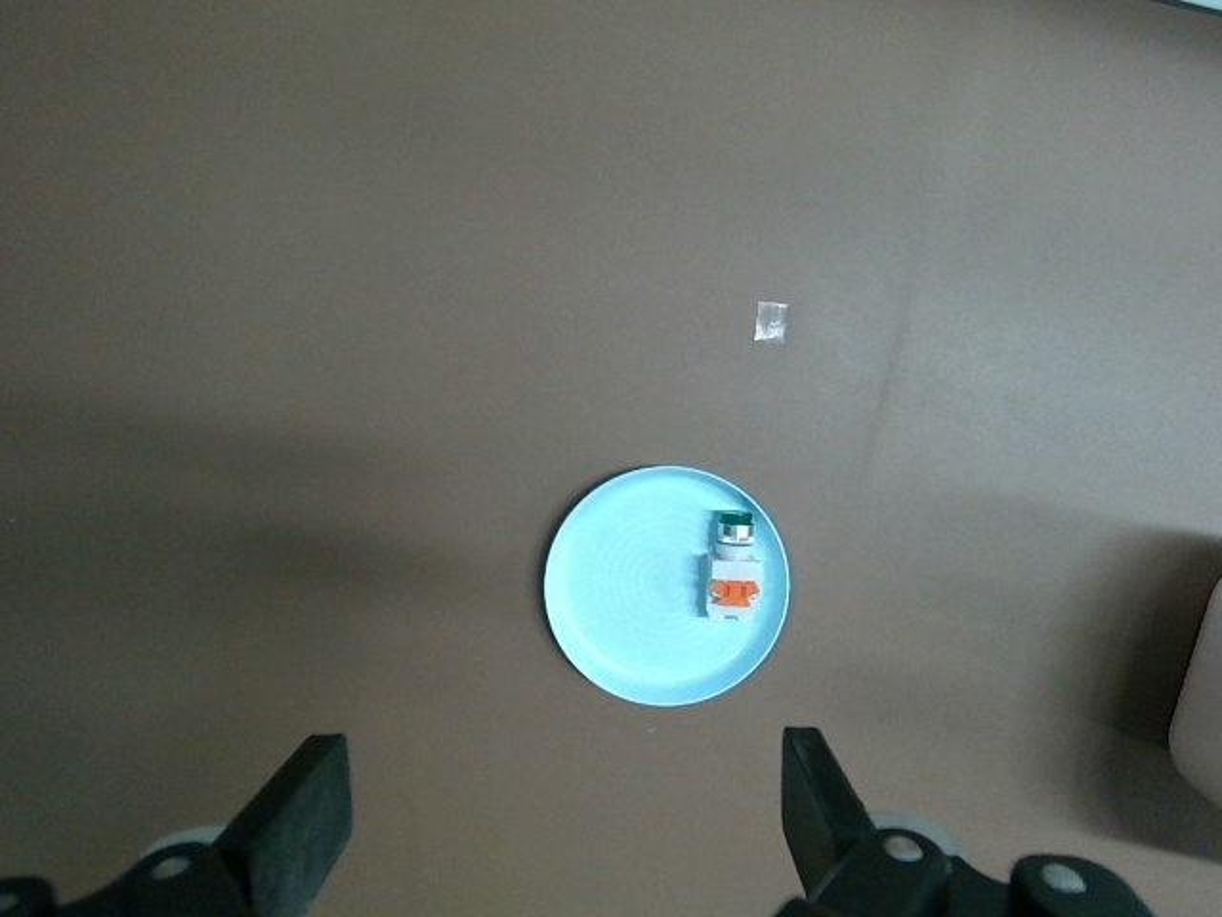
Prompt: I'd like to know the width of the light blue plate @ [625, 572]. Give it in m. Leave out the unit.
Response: 0.19

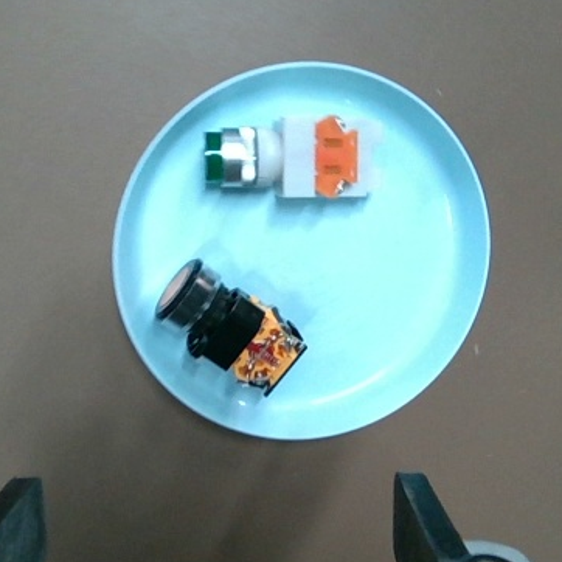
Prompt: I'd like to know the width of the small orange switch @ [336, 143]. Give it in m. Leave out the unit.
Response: 0.02

